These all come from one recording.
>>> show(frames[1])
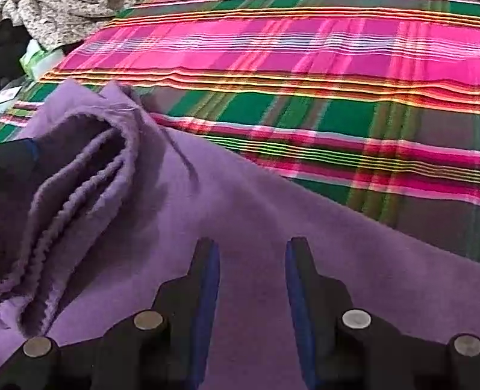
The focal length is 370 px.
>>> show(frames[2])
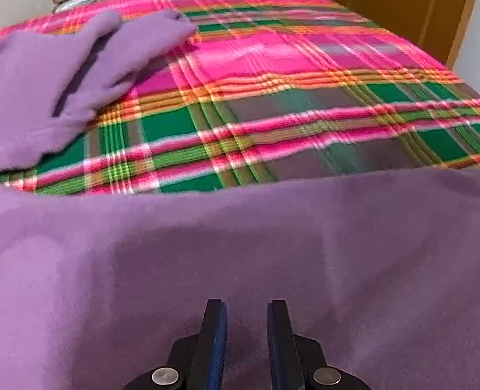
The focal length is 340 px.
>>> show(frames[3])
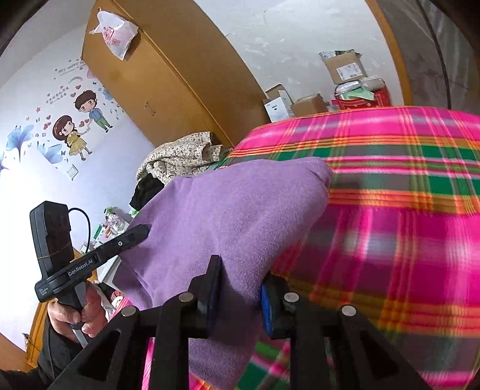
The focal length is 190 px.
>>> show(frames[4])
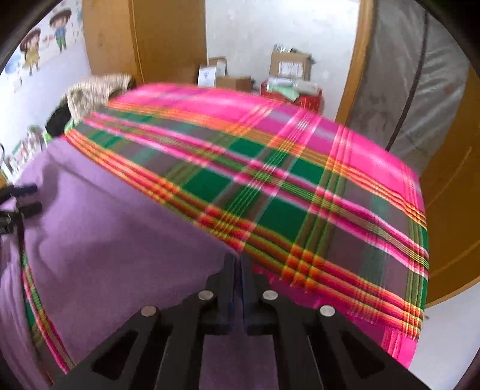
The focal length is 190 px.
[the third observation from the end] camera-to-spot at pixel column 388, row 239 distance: 16 centimetres
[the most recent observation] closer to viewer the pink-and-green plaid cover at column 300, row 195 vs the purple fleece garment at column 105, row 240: The purple fleece garment
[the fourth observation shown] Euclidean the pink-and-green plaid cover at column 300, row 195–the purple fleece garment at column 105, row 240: 19 centimetres
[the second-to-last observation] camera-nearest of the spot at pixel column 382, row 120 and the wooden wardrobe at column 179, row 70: The spot at pixel column 382, row 120
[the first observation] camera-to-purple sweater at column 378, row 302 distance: 14 centimetres
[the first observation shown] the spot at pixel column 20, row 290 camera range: 18 centimetres
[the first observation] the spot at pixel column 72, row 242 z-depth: 19 centimetres
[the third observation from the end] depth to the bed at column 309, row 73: 30 centimetres
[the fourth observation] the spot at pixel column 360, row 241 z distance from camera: 15 centimetres
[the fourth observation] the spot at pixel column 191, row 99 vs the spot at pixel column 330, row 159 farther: The spot at pixel column 191, row 99
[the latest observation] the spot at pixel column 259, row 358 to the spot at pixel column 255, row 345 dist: 1 centimetre
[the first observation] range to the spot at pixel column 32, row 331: 17 centimetres
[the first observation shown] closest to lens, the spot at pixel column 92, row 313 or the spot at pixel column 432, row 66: The spot at pixel column 92, row 313
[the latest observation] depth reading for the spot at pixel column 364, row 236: 15 centimetres
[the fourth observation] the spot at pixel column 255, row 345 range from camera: 10 centimetres
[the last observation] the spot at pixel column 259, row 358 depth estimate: 9 centimetres
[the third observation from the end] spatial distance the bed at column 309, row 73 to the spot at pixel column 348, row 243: 20 centimetres
